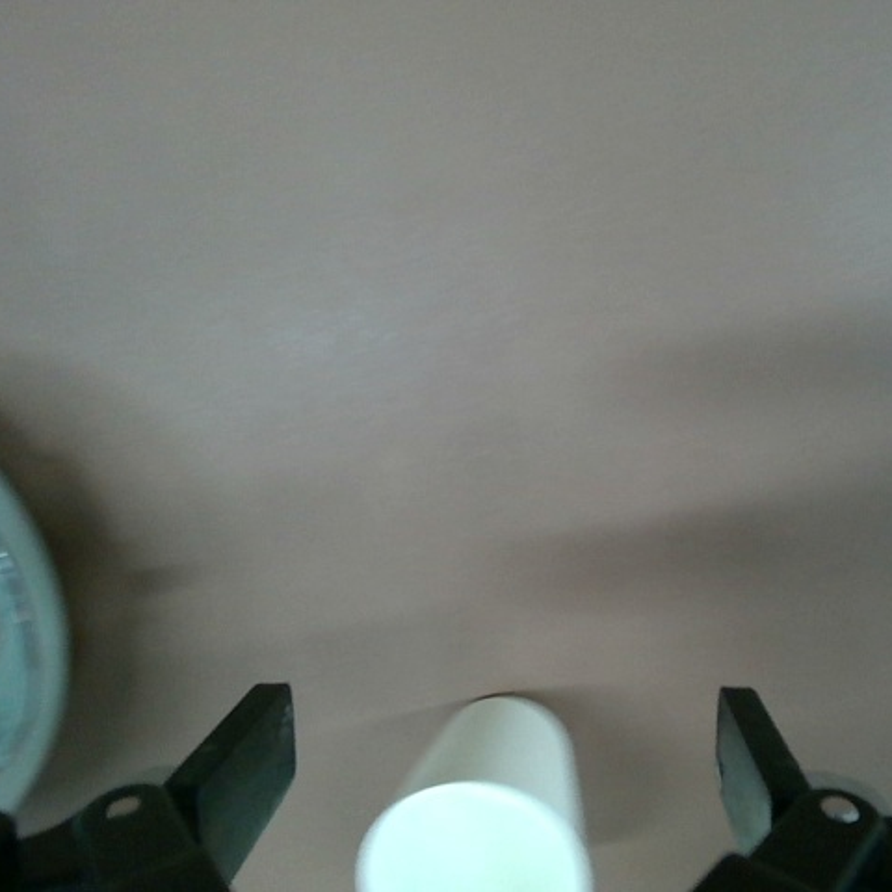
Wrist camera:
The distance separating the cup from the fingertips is 95 millimetres.
